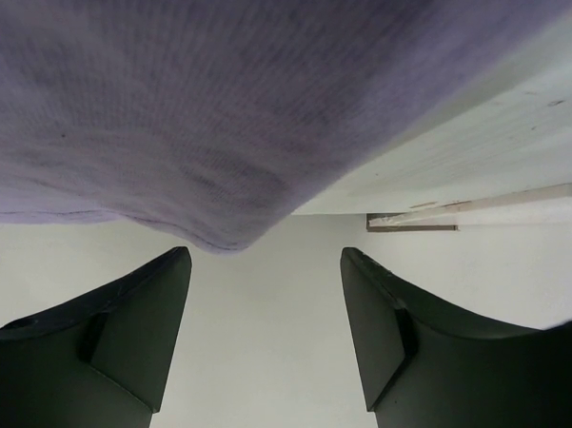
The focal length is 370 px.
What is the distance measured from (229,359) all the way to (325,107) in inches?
11.70

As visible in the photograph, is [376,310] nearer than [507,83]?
No

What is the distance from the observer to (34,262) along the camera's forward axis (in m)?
0.291

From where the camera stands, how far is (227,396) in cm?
31.4

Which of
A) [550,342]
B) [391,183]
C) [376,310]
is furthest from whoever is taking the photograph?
[391,183]

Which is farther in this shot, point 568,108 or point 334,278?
point 334,278

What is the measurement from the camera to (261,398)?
1.047 ft

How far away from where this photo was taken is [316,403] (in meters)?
0.328

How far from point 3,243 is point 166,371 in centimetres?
25.3

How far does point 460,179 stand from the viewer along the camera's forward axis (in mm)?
147

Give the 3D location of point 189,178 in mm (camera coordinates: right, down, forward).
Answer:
(-25, -9, 94)

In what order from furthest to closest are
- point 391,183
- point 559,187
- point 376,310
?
point 559,187, point 391,183, point 376,310

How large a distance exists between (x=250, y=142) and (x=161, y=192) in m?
0.044

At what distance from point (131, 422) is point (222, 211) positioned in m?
0.063

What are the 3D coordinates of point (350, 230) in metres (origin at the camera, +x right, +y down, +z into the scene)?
(0.060, 0.015, 0.348)

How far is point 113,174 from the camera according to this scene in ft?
0.308

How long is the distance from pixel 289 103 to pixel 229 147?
2.1 centimetres

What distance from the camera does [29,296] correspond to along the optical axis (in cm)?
28.9

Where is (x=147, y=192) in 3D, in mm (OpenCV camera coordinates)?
(-40, -6, 107)

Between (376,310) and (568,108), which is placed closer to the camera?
(568,108)

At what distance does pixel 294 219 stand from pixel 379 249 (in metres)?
0.086

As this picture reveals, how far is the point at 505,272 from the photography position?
0.378 m

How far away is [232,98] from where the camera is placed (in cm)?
5.9
